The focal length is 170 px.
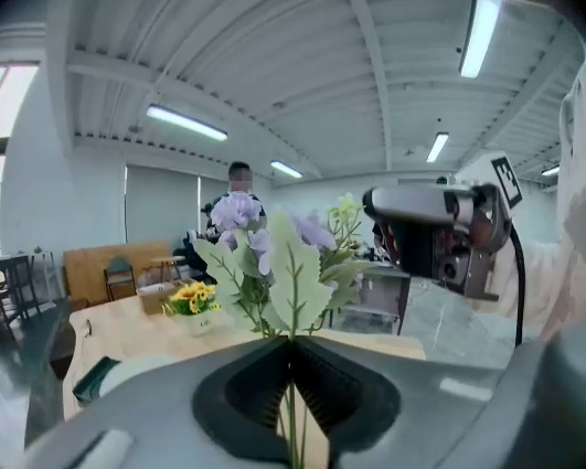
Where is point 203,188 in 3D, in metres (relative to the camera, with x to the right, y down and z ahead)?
(-2.204, -1.196, 3.821)

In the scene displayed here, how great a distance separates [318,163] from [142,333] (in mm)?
4655

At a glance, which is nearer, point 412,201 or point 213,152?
point 412,201

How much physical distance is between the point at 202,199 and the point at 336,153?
336.2cm

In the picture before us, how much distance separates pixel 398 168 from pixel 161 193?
5.657 m

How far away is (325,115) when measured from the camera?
233.2 cm

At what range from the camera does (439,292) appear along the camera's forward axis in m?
2.581

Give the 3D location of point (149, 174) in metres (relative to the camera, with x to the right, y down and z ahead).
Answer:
(-2.919, -1.313, 2.731)

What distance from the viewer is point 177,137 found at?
8.334ft

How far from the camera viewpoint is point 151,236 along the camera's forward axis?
2.797m

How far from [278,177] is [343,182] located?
192.8 cm

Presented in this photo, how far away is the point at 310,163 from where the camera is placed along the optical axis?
4.155 m

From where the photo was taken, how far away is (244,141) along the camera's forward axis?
3082 mm

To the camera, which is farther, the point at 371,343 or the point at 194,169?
the point at 194,169

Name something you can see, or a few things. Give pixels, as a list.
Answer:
- blooms [236, 212]
- stems [291, 412]

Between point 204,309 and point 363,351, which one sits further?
point 204,309

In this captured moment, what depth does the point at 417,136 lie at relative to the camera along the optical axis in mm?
2487

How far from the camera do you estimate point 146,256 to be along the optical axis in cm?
244.6
